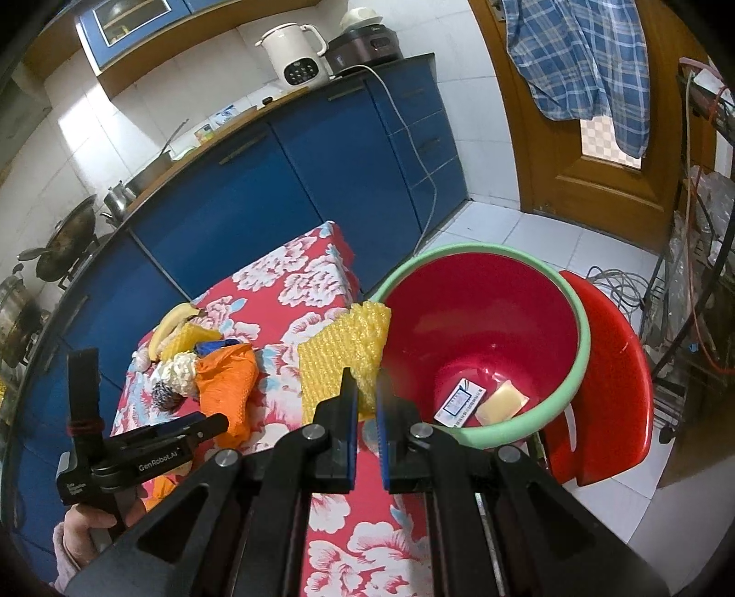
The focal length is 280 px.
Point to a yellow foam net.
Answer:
(341, 352)

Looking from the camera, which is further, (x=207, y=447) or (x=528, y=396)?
(x=528, y=396)

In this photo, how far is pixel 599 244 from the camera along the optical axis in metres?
0.832

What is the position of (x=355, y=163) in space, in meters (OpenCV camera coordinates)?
(-0.033, -0.469, 0.857)

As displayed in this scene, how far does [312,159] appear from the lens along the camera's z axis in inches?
29.88

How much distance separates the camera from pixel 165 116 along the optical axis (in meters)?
0.733

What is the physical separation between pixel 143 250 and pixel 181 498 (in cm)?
75.3

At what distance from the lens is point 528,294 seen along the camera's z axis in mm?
316

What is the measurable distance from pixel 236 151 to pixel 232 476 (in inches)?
30.33

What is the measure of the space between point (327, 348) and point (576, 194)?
1.208 meters

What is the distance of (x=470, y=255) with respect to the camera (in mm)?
338

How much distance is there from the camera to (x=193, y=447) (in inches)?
6.61

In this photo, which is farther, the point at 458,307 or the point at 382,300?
the point at 458,307

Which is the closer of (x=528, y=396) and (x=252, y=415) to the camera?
(x=252, y=415)

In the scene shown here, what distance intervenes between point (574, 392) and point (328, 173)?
84.9cm

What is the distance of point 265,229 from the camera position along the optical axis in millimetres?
758

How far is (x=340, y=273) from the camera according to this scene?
0.390 meters

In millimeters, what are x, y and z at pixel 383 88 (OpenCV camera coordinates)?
(65, -768, 785)
